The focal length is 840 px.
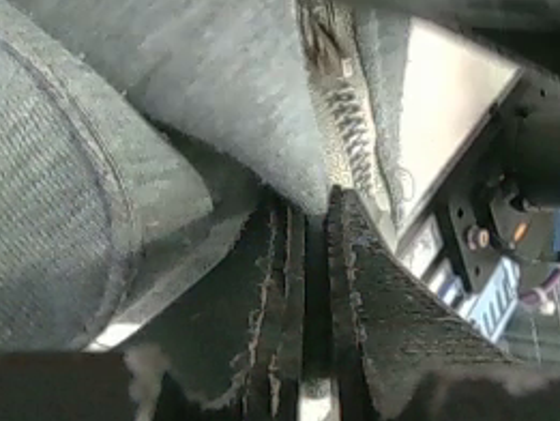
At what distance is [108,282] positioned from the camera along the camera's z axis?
0.115 meters

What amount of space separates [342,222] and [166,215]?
0.025m

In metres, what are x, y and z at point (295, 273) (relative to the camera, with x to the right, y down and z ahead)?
(0.002, 0.007, 0.103)

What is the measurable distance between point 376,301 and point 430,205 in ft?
1.201

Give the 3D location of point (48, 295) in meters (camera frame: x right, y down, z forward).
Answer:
(-0.030, 0.011, 0.112)

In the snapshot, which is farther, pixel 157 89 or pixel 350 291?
pixel 157 89

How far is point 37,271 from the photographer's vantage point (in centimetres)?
11.1

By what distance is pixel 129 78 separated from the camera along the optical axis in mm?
122

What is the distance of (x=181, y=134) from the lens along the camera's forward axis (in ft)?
0.418

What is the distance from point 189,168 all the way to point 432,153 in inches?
13.39

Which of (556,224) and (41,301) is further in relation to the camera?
(556,224)

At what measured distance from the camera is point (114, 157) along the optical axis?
0.113m

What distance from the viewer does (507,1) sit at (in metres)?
0.125

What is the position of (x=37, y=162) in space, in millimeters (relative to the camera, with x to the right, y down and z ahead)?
(-31, -6, 109)

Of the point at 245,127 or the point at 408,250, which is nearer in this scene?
the point at 245,127

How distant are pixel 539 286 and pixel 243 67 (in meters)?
0.483

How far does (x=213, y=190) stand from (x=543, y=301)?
485 mm

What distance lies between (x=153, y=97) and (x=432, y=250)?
352 mm

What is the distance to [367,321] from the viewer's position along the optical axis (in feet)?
0.288

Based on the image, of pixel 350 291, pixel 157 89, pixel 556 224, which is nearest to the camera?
pixel 350 291

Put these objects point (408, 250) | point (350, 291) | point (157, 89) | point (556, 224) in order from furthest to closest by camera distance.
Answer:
point (556, 224)
point (408, 250)
point (157, 89)
point (350, 291)

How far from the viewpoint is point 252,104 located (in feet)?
0.403

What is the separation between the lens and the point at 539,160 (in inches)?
19.56
